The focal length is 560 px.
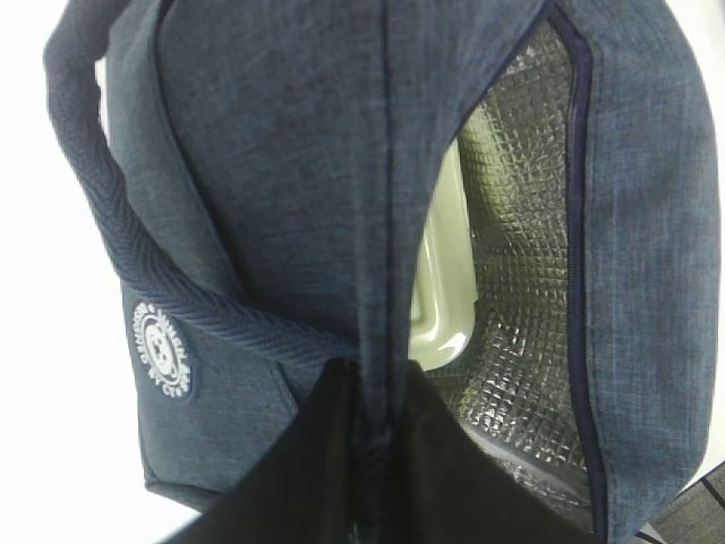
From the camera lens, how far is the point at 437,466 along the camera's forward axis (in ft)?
0.26

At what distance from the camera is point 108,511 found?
0.24m

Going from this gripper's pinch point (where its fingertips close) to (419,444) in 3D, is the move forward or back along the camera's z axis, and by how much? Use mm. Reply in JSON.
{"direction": "back", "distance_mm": 35}

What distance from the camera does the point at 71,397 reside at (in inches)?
9.34

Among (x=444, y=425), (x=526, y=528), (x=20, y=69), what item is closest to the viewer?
(x=526, y=528)

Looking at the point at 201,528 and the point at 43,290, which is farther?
the point at 43,290

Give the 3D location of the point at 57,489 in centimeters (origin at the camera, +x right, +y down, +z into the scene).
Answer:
(-12.9, 10.0, 23.8)

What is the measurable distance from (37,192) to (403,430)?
0.21 metres

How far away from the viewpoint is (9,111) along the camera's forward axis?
0.23 meters

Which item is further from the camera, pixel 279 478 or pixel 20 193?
pixel 20 193

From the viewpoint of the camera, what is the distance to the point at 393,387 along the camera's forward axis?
0.303 ft

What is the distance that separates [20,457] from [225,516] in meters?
0.22

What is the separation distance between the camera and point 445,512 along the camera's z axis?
0.07 metres

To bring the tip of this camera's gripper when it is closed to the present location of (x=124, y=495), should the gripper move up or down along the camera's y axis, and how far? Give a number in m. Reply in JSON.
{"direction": "down", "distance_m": 0.074}

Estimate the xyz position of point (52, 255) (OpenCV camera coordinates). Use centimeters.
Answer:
(-13.0, 0.1, 23.5)

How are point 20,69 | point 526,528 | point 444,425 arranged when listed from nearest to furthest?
point 526,528 → point 444,425 → point 20,69

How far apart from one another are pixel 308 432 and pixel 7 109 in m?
0.21

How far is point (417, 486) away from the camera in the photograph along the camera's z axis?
0.08m

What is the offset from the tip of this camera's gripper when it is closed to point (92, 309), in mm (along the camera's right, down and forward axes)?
(-117, -8, 118)

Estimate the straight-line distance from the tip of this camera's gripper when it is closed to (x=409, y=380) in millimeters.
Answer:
18

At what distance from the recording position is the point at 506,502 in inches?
2.74

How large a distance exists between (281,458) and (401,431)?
2.2 centimetres

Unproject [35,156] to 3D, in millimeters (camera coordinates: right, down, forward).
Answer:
(-135, -40, 233)

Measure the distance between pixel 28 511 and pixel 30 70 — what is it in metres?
0.18

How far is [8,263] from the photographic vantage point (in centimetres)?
23.1
